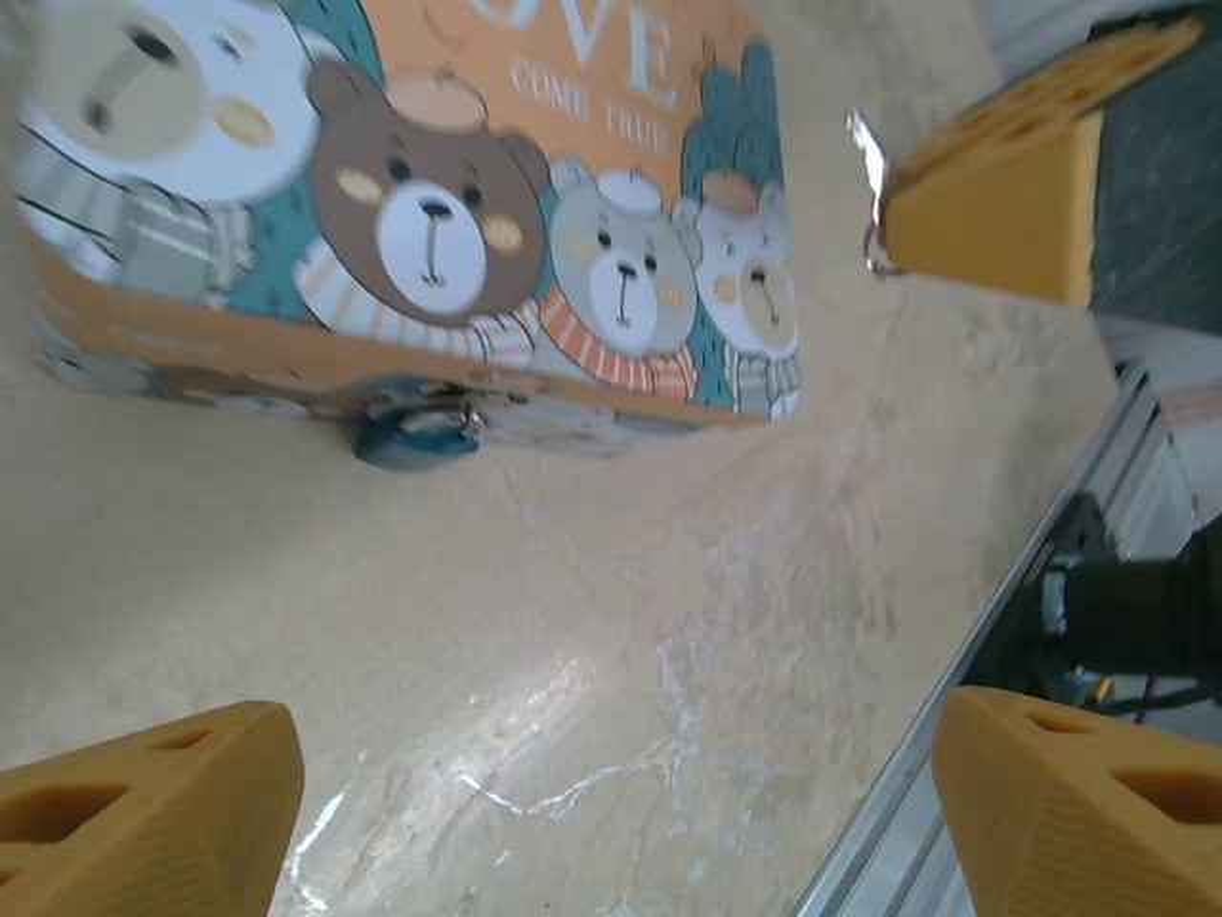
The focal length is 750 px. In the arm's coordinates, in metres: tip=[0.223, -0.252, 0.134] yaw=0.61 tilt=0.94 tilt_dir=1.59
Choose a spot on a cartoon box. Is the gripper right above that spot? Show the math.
Cartoon box: at (443, 224)
Where the gripper would land: (316, 691)
Error right in the picture ≈ -0.009 m, ignoring height (the point only appears right of the landing spot because of the viewpoint)
Error up in the picture ≈ 0.090 m
Picture right, in the arm's axes = (cos(yaw), sin(yaw)) = (cos(0.61), sin(0.61)) = (0.820, 0.573)
Picture up, in the arm's axes = (-sin(yaw), cos(yaw)) = (-0.573, 0.820)
Move = error right × picture right + error up × picture up = -0.009 × (0.820, 0.573) + 0.090 × (-0.573, 0.820) = (-0.059, 0.069) m
Target = tip + move = (0.223, -0.252) + (-0.059, 0.069) = (0.164, -0.183) m
Length of the move = √((-0.059)² + 0.069²) = 0.091 m
Lined up (within 0.02 m)? 0.091 ≥ 0.02, so no
